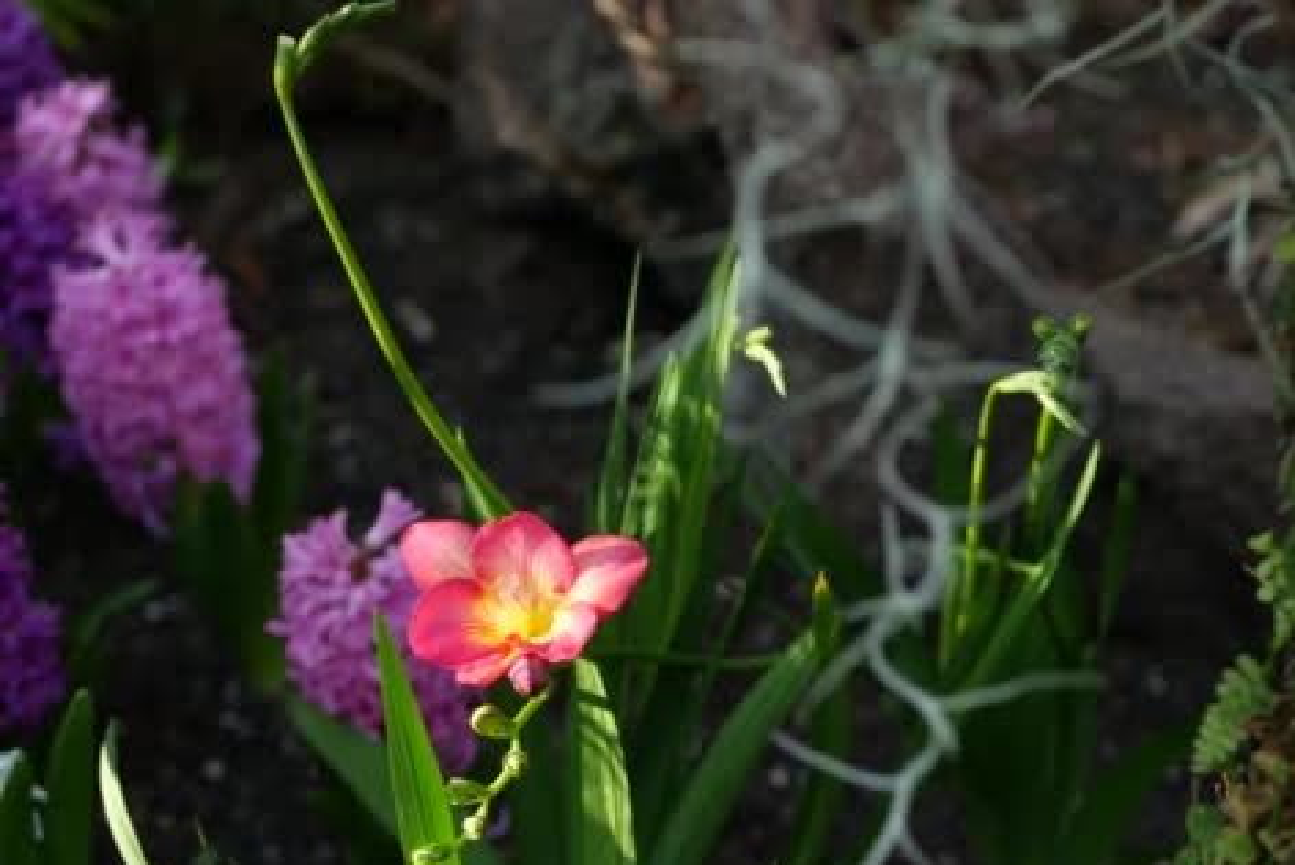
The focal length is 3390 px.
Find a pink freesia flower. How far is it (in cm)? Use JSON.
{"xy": [511, 594], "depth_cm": 85.9}
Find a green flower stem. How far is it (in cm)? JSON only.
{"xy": [972, 534], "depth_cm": 95.1}
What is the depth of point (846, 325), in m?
1.239
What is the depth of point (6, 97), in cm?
126.7
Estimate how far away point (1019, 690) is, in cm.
98.8
